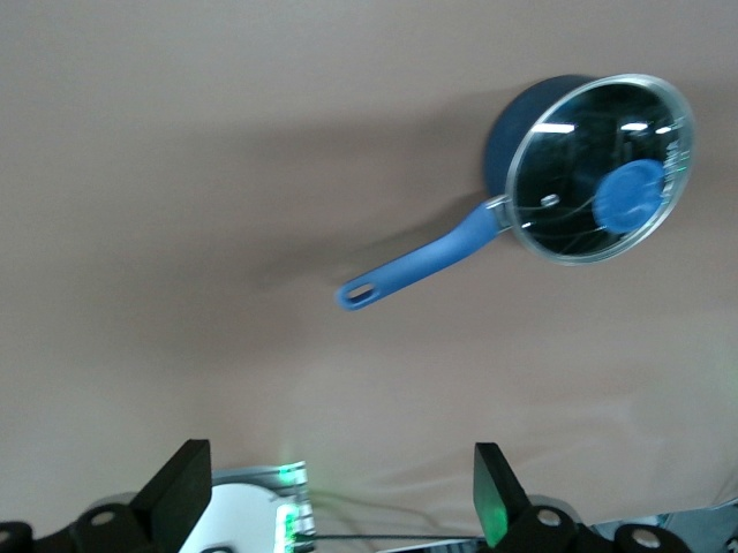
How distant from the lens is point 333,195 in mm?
462

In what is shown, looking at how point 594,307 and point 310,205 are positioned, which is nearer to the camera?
point 310,205

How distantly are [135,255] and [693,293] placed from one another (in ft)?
2.270

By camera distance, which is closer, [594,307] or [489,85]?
[489,85]

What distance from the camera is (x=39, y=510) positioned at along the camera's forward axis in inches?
24.51

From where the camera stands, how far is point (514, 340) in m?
0.592

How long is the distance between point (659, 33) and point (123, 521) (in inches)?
21.82

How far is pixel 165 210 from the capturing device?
17.47 inches

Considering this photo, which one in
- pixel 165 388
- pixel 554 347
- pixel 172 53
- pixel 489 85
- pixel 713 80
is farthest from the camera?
pixel 554 347

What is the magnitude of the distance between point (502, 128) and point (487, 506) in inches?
14.83

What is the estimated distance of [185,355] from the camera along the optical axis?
0.530 metres

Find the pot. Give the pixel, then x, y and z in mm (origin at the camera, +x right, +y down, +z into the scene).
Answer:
(525, 128), at (132, -132, 384)

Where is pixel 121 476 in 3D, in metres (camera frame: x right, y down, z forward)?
(-0.347, 0.269, 0.612)

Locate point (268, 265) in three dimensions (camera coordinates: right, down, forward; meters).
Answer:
(-0.114, -0.018, 0.490)

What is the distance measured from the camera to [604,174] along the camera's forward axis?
0.381m

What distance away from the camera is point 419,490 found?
0.718 m

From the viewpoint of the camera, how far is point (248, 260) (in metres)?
0.483

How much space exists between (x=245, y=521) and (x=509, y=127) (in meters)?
0.593
